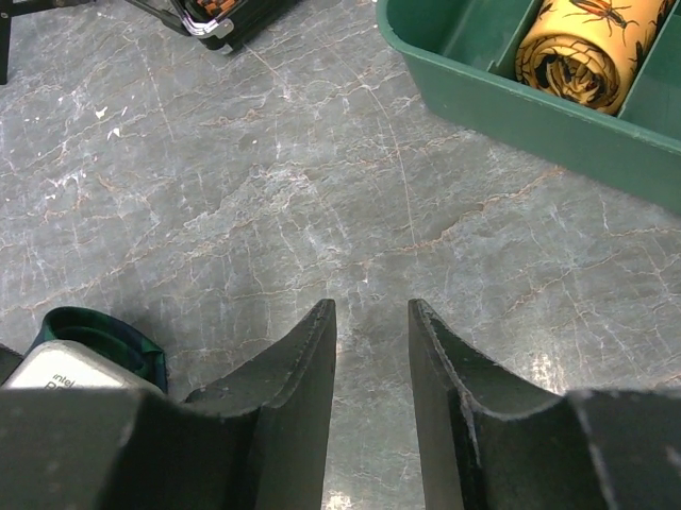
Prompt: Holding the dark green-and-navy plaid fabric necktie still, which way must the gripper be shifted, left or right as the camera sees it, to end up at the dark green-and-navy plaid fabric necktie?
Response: Left.

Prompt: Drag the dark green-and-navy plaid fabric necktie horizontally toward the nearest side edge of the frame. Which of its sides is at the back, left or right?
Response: Right.

